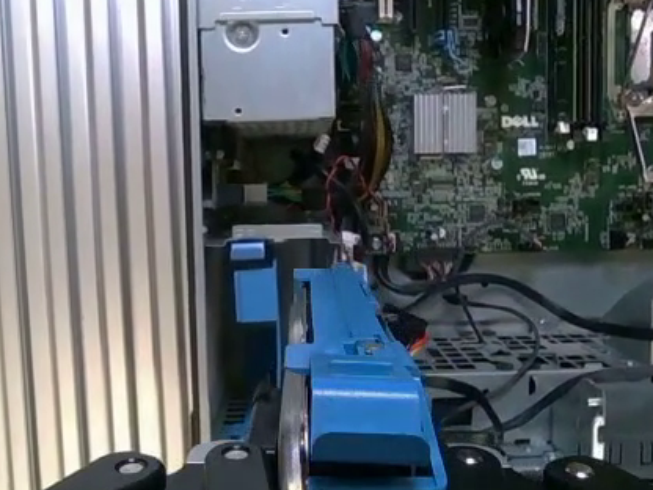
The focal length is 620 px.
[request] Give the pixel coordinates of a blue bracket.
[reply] (364, 421)
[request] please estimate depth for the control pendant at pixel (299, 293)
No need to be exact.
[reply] I can't find the control pendant in this picture.
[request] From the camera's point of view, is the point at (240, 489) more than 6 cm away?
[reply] yep
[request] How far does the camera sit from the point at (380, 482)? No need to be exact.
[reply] 10 cm
